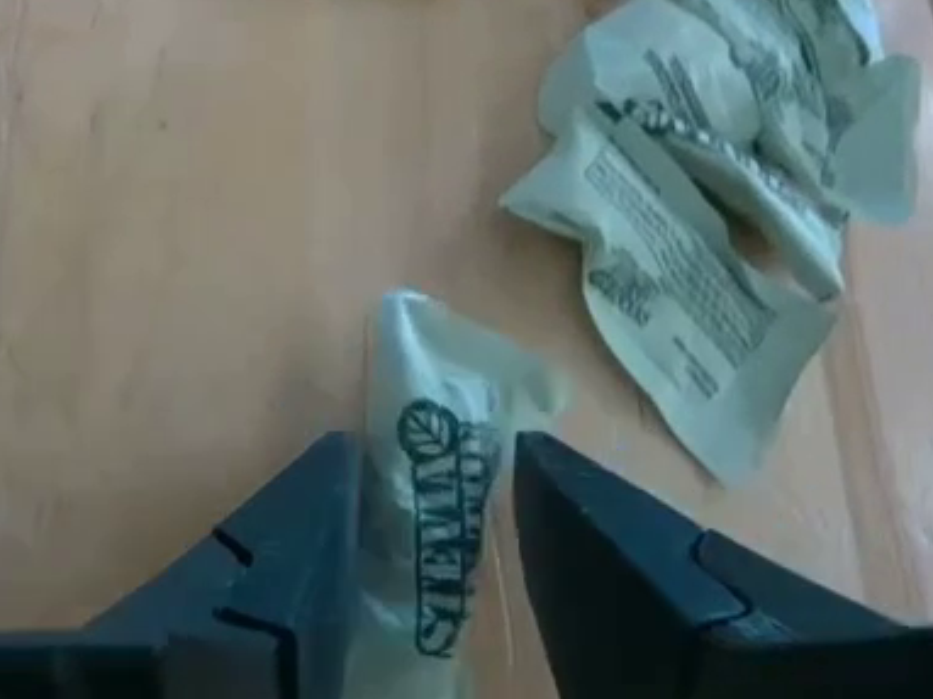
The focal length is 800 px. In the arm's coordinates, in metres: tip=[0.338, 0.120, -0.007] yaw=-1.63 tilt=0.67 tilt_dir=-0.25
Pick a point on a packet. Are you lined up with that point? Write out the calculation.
Packet: at (461, 390)
Spot straight below the gripper: (453, 473)
Offset right in the image ≈ -0.001 m
Offset up in the image ≈ 0.010 m
Image right, in the arm's axes = (cos(yaw), sin(yaw)) = (cos(-1.63), sin(-1.63)) = (-0.059, -0.998)
Image up, in the arm's axes = (-sin(yaw), cos(yaw)) = (0.998, -0.059)
Move = offset right * image right + offset up * image up = -0.001 * (-0.059, -0.998) + 0.010 * (0.998, -0.059) = (0.010, 0.000) m
Target = tip + move = (0.338, 0.120) + (0.010, 0.000) = (0.348, 0.120) m
Length of the move = sqrt(0.010^2 + 0.000^2) = 0.010 m
Lined up (within 0.02 m)? 0.010 < 0.02, so yes
